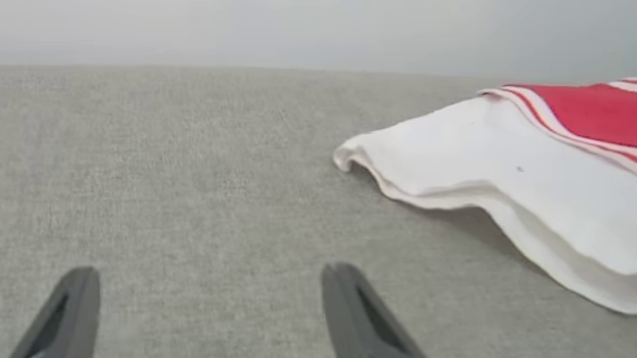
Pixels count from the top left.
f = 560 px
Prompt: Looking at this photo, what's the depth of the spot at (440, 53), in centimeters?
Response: 50.3 cm

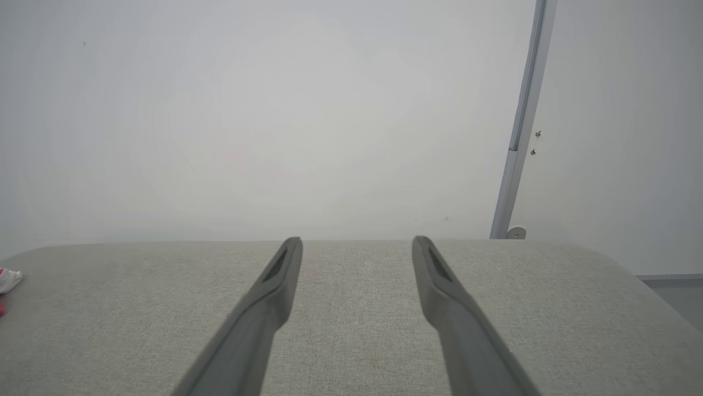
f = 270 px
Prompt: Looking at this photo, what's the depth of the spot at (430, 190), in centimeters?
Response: 52.3 cm

